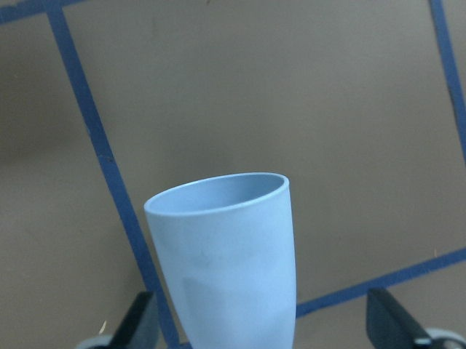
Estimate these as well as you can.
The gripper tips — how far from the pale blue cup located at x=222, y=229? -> The pale blue cup located at x=222, y=229 is 4.1 centimeters away.
